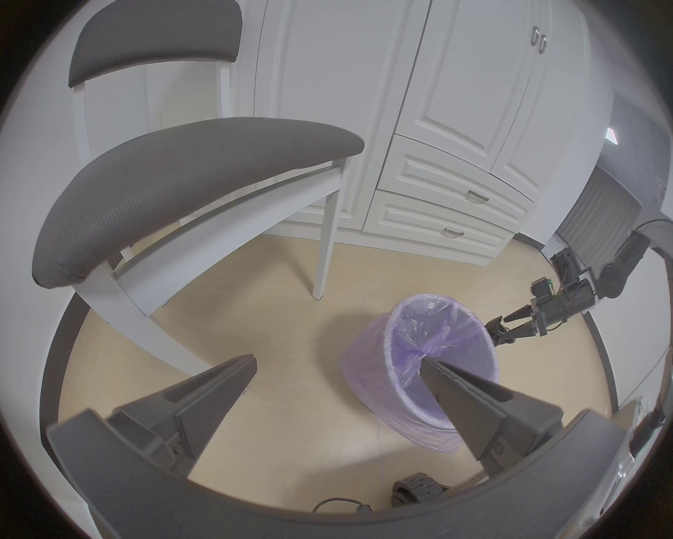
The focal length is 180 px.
Distance from camera to the surface at (280,392): does it exceed 0.69 m?
A) Yes
B) No
B) No
How far is the surface at (368,142) from where the picture was taken?
A) 0.458 m
B) 0.690 m
C) 0.304 m
D) 1.040 m
A) 0.458 m
the depth at the surface at (342,395)?
A) 0.539 m
B) 0.378 m
C) 0.265 m
B) 0.378 m
For the surface at (367,175) and the surface at (369,129), which is farther from the camera?
A) the surface at (369,129)
B) the surface at (367,175)
B) the surface at (367,175)
the surface at (466,273) or the surface at (267,339) nearer to camera
A) the surface at (267,339)
B) the surface at (466,273)
A) the surface at (267,339)
how far away is the surface at (342,395) from the surface at (267,339)
A) 0.613 m
B) 0.379 m
C) 0.234 m
D) 0.992 m
C) 0.234 m
